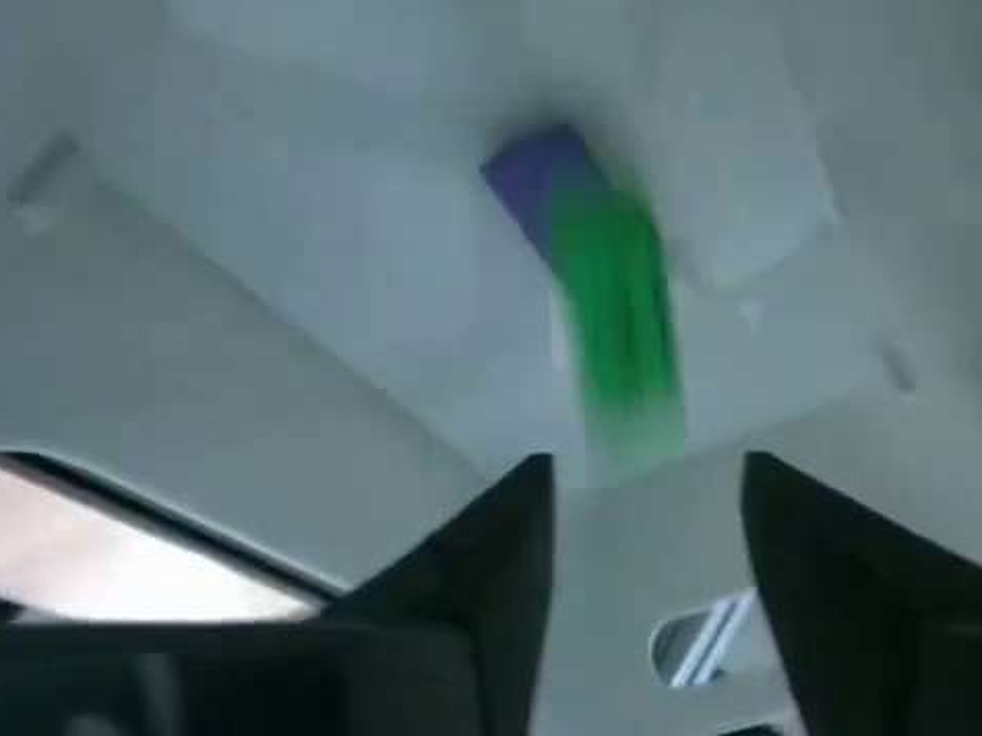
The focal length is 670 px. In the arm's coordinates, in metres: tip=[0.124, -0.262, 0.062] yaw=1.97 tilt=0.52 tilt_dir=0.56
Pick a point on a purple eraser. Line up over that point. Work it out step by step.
Purple eraser: pixel (546, 160)
Spot straight below the gripper: (611, 250)
Error right in the picture ≈ -0.013 m
Error up in the picture ≈ 0.018 m
Picture right, in the arm's axes = (cos(yaw), sin(yaw)) = (cos(1.97), sin(1.97)) = (-0.389, 0.921)
Picture up, in the arm's axes = (-sin(yaw), cos(yaw)) = (-0.921, -0.389)
Move = error right × picture right + error up × picture up = -0.013 × (-0.389, 0.921) + 0.018 × (-0.921, -0.389) = (-0.012, -0.019) m
Goal = tip + move = (0.124, -0.262) + (-0.012, -0.019) = (0.112, -0.281) m
Distance to move = √((-0.012)² + (-0.019)²) = 0.022 m
Lined up to begin with (within 0.02 m)? 0.022 ≥ 0.02, so no
